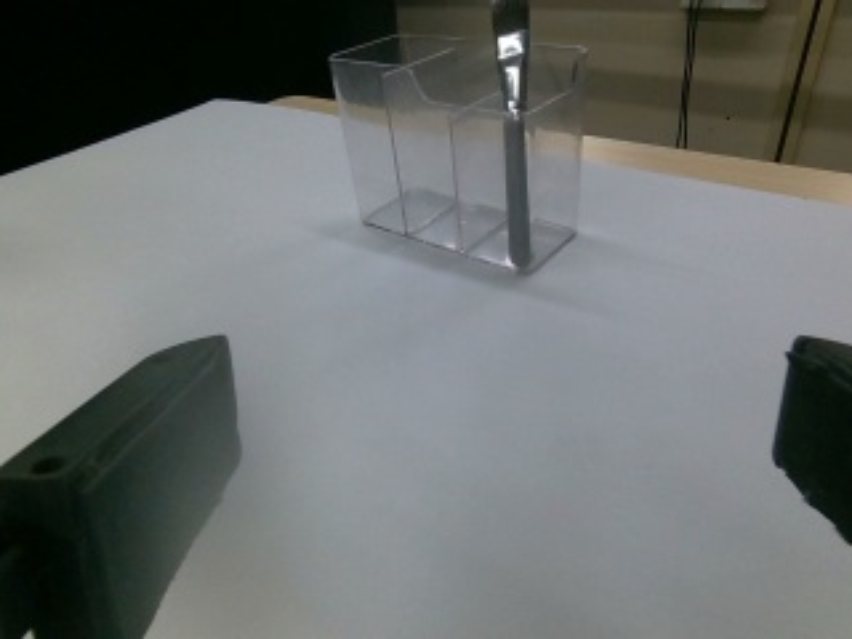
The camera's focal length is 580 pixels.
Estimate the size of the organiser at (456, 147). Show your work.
Physical size ≈ 13.2 cm
Edge pixels: (345, 139), (579, 152)
Apparent size = √((579 − 345)² + (152 − 139)²) = 234 px
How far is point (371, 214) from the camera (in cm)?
35.6
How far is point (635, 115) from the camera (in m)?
1.447
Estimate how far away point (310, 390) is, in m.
0.248
